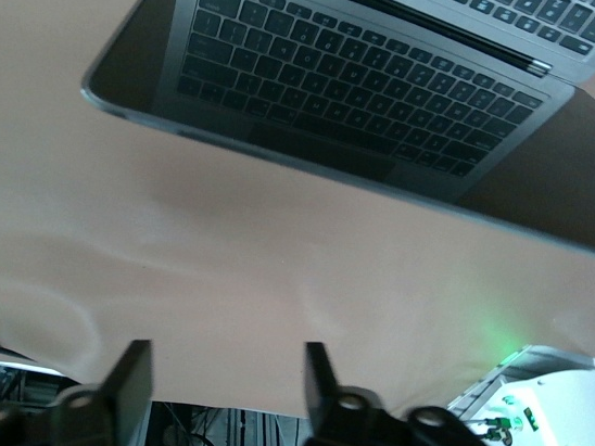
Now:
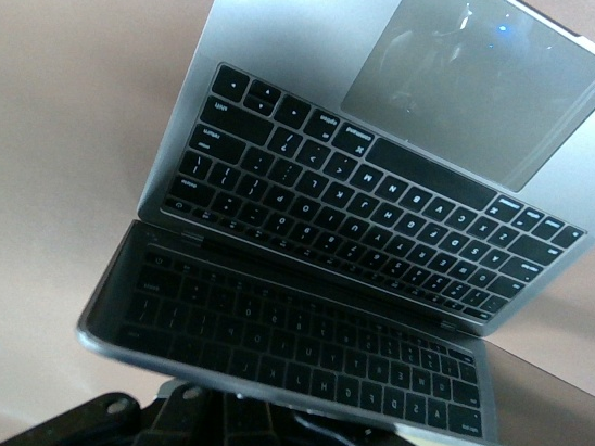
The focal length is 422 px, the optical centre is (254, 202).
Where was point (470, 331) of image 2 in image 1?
[565, 75]
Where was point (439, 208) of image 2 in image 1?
out of view
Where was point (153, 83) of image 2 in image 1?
out of view
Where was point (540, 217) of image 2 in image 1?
out of view
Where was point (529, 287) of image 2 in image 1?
out of view
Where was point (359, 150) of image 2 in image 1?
out of view
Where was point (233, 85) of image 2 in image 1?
out of view
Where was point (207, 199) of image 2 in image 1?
out of view
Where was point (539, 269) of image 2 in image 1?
out of view
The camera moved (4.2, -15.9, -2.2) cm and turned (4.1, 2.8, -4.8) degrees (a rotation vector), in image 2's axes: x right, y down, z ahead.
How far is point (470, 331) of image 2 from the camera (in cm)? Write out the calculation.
Same point in image 1: (565, 75)
Lens distortion: small
Without the rotation = (565, 75) rotated by (-4.1, -2.8, 4.8) degrees = (537, 135)
Shift in y = 135 - 331 = -196 px
Pixels from centre = 135 - 202 = -67 px
Depth = (focal length × move down - pixels from centre × move ahead) / shift = (422 × (-15.9) - (-67) × (-2.2)) / (-196) = (-6709.8 - 147.4) / (-196) = -6857.2 / (-196) = 35.0 cm
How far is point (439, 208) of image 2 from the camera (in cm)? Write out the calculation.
Same point in image 1: out of view, so can't triangulate
Depth by eye ≈ 27.6 cm
